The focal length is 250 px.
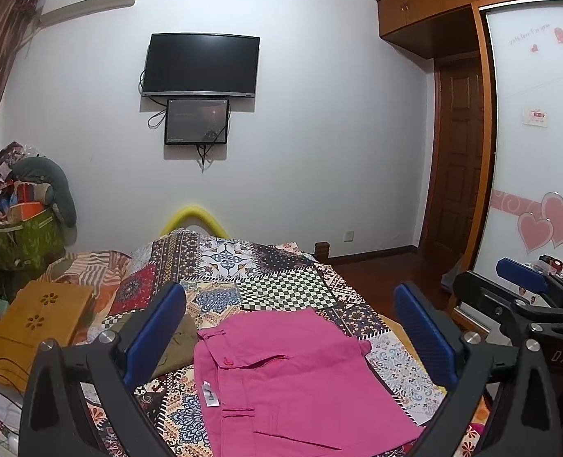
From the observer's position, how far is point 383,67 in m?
1.684

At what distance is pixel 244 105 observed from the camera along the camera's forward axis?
58.42 inches

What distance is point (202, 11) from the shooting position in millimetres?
1154

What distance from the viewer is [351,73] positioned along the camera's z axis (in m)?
1.624

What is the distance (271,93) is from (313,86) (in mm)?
323

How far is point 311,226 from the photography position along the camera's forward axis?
6.326ft

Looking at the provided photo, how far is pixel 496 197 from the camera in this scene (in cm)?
98.0

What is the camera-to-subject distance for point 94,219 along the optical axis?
1.373 metres

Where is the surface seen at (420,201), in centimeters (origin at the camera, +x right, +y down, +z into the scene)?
(138.3, -24.9, 222.4)

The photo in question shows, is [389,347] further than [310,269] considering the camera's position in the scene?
No

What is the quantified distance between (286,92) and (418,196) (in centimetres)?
162.9

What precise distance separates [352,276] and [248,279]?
53.33 inches

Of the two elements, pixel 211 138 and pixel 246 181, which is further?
pixel 246 181

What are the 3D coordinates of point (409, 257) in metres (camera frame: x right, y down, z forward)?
(1.247, 0.300, 2.236)

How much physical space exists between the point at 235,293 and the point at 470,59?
8.069 ft

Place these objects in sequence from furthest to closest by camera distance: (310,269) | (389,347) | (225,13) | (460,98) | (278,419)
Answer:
(460,98) > (225,13) > (310,269) > (389,347) > (278,419)

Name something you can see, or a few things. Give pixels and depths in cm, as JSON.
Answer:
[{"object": "patchwork bedspread", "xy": [285, 289], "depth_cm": 74.1}, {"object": "pink pants", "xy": [289, 391], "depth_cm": 35.0}, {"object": "white label", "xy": [210, 395], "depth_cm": 31.5}, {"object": "dark television", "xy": [201, 64], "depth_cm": 124.9}, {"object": "smaller screen", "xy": [197, 122], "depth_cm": 136.2}]

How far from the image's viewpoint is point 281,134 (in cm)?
162.7
